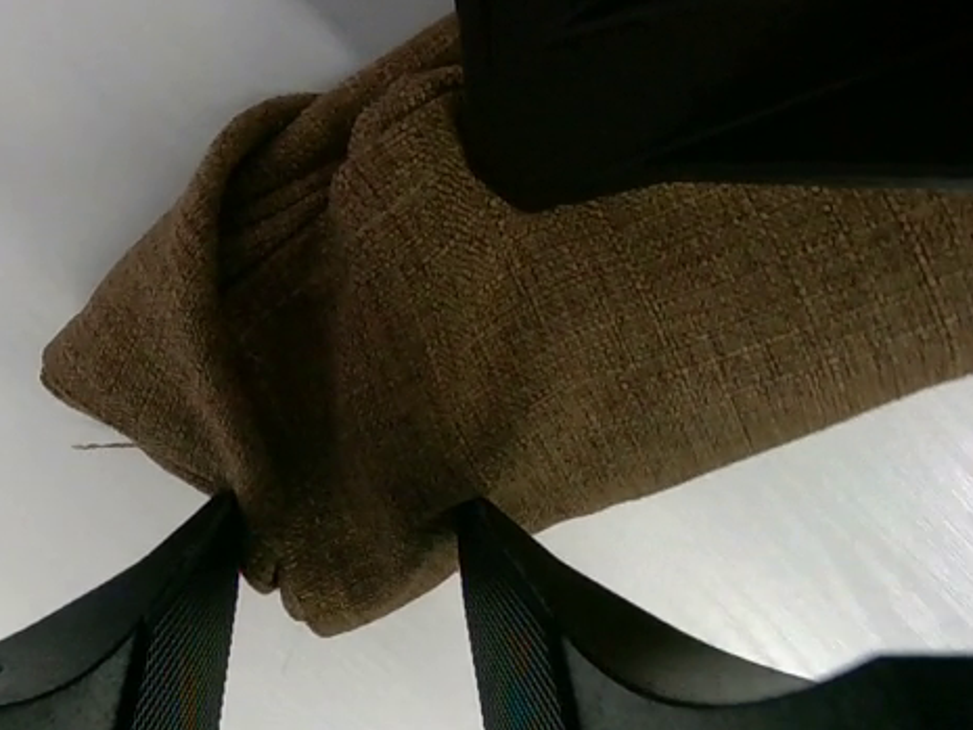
**Along the approach vector, what's the offset from the TCP to the cloth at (344, 339)?**
1.2 centimetres

**aligned with the cloth at (344, 339) within 2 centimetres?**
No

